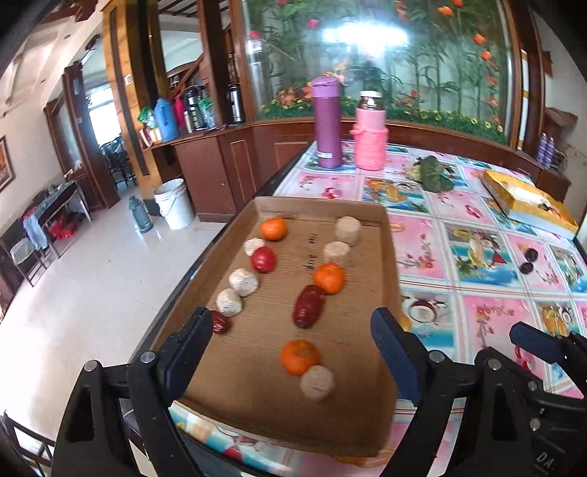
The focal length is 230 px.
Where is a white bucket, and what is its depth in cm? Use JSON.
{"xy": [172, 199], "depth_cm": 162.7}
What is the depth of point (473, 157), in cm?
98.5
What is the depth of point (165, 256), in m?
1.536
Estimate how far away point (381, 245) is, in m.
0.287
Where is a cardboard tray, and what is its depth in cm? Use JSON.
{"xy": [239, 388], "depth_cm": 16.9}
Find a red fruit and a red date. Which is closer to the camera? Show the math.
Red fruit: pixel (263, 259), depth: about 26.0 cm
Red date: pixel (308, 307), depth: about 20.4 cm
Comparison: 20.4 < 26.0
Closer: red date
